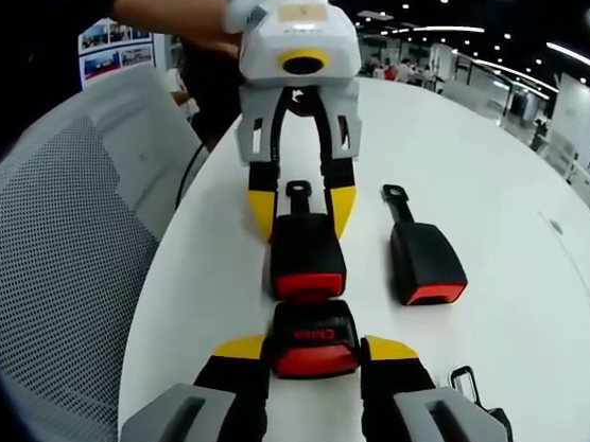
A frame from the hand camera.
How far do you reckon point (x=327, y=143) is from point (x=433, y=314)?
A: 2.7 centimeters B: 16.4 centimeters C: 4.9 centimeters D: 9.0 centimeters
B
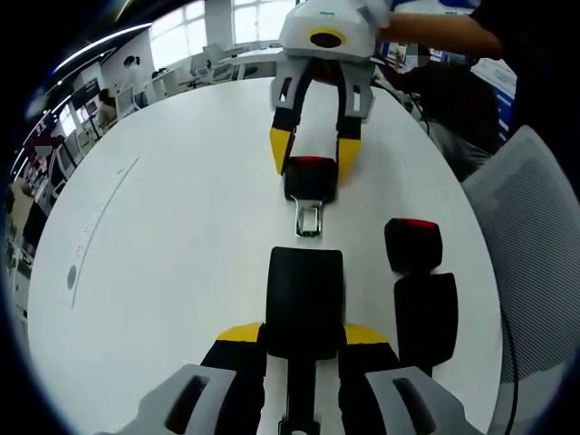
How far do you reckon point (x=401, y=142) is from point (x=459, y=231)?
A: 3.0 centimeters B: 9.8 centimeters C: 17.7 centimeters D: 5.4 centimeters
C
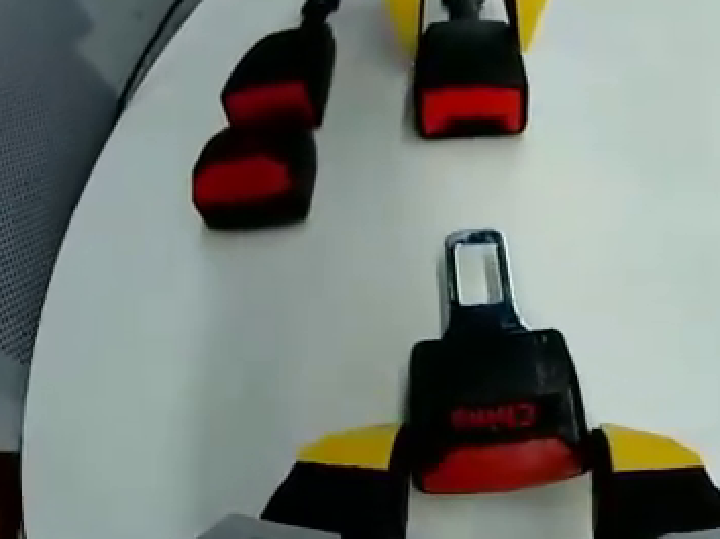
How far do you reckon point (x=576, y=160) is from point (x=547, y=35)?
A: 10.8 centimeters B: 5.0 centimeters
A
